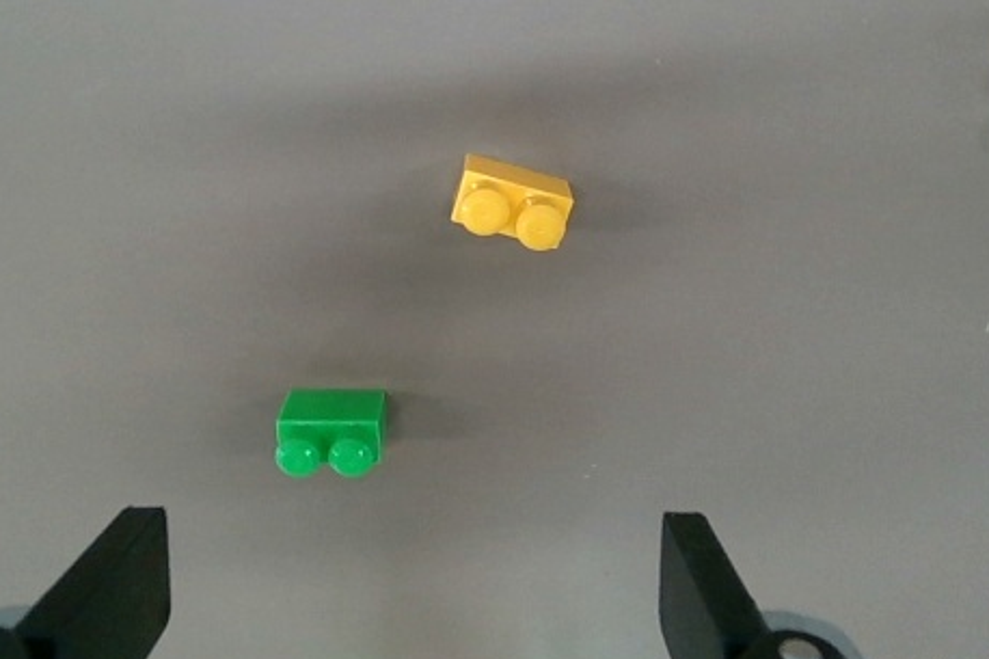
Operator: Is the tool tip left of the green brick?
Robot: Nope.
Operator: how far forward along the gripper's pointing direction is the green brick relative to the finger tips
Tell me briefly.
Robot: 33.2 centimeters.
